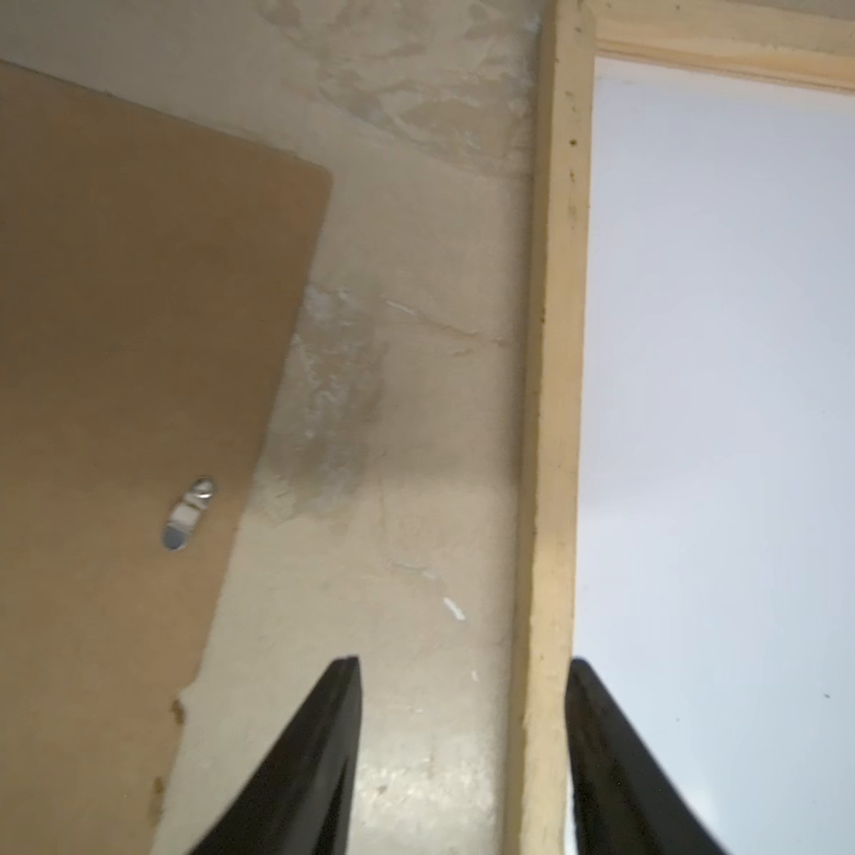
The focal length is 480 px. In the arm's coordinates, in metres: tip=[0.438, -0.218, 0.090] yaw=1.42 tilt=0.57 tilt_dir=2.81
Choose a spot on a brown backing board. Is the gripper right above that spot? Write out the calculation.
Brown backing board: pixel (55, 256)
Spot straight below the gripper: (431, 591)
Offset right in the picture ≈ -0.122 m
Offset up in the picture ≈ 0.104 m
Picture right, in the arm's axes = (cos(yaw), sin(yaw)) = (cos(1.42), sin(1.42)) = (0.150, 0.989)
Picture up, in the arm's axes = (-sin(yaw), cos(yaw)) = (-0.989, 0.150)
Move = offset right × picture right + offset up × picture up = -0.122 × (0.150, 0.989) + 0.104 × (-0.989, 0.150) = (-0.121, -0.105) m
New position = tip + move = (0.438, -0.218) + (-0.121, -0.105) = (0.317, -0.323) m
Distance to move = √((-0.121)² + (-0.105)²) = 0.160 m
Lined up (within 0.02 m)? 0.160 ≥ 0.02, so no
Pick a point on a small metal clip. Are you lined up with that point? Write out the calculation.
Small metal clip: pixel (184, 518)
Spot straight below the gripper: (431, 591)
Offset right in the picture ≈ -0.081 m
Offset up in the picture ≈ 0.024 m
Picture right, in the arm's axes = (cos(yaw), sin(yaw)) = (cos(1.42), sin(1.42)) = (0.150, 0.989)
Picture up, in the arm's axes = (-sin(yaw), cos(yaw)) = (-0.989, 0.150)
Move = offset right × picture right + offset up × picture up = -0.081 × (0.150, 0.989) + 0.024 × (-0.989, 0.150) = (-0.036, -0.077) m
New position = tip + move = (0.438, -0.218) + (-0.036, -0.077) = (0.402, -0.295) m
Distance to move = √((-0.036)² + (-0.077)²) = 0.085 m
Lined up (within 0.02 m)? 0.085 ≥ 0.02, so no
